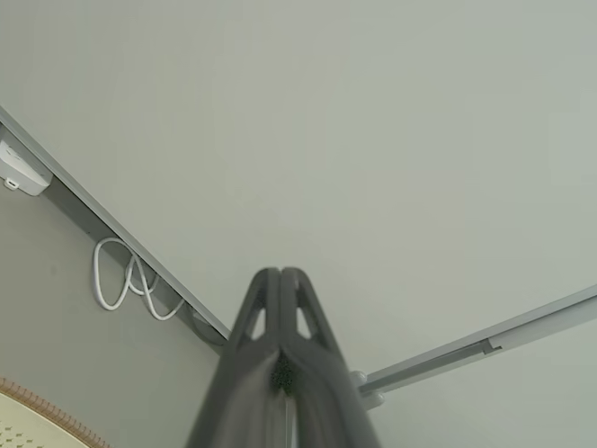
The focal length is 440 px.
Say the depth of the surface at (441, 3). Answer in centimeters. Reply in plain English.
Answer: From the viewpoint of this photo, the surface at (441, 3) is 55.6 cm away.
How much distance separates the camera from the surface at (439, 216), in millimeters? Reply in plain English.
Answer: Relative to the camera, the surface at (439, 216) sits at a depth of 705 mm.
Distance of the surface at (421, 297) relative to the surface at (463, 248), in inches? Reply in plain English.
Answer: Measured point to point, the surface at (463, 248) and the surface at (421, 297) are 4.7 in apart.
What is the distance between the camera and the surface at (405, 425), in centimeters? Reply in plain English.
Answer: The depth of the surface at (405, 425) is 98.0 cm.
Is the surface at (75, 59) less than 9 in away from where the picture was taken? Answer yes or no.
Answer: no
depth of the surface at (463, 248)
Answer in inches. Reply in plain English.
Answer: The camera is separated from the surface at (463, 248) by 28.9 in.
